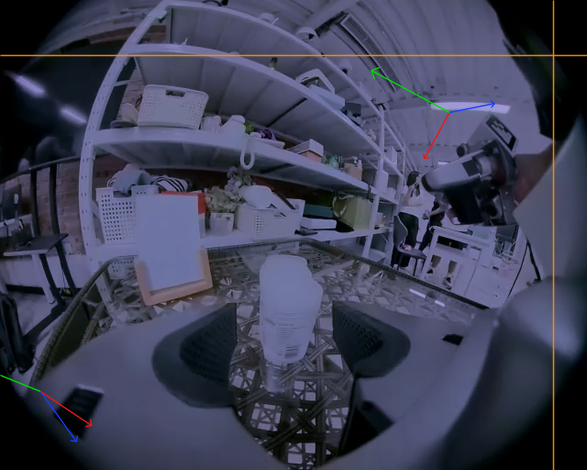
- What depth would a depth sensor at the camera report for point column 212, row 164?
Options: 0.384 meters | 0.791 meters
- 0.791 meters
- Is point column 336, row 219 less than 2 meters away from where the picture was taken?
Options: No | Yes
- Yes
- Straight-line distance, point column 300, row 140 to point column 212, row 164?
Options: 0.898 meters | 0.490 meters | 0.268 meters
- 0.898 meters
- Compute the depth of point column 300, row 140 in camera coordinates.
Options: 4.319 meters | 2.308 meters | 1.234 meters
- 1.234 meters
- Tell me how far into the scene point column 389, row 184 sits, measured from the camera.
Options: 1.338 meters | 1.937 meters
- 1.937 meters
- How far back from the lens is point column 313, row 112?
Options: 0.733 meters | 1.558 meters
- 0.733 meters
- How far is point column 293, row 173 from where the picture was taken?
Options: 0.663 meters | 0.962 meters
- 0.962 meters
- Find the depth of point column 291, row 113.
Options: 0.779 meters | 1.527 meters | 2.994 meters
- 0.779 meters
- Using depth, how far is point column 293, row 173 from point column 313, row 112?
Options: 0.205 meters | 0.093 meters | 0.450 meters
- 0.450 meters
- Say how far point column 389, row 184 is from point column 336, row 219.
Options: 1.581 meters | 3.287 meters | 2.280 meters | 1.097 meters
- 1.581 meters
